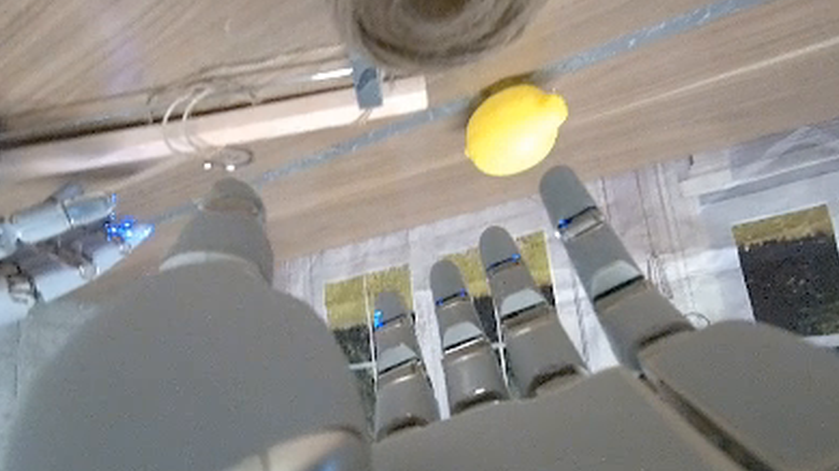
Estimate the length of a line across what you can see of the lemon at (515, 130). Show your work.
True size ≈ 6.2 cm
Edges: (476, 111), (549, 148)
Size in pixels = √((549 − 476)² + (148 − 111)²) = 82 px
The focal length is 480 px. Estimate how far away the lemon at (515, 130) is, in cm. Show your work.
Distance from the camera = focal length × true size / size in pixels = 480 × 6.2 / 82 = 36.3 cm
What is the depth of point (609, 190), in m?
0.582
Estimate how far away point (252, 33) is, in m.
0.290
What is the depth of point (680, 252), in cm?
53.4
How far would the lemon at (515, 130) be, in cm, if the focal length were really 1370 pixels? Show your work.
Distance from the camera = focal length × true size / size in pixels = 1370 × 6.2 / 82 = 103.6 cm
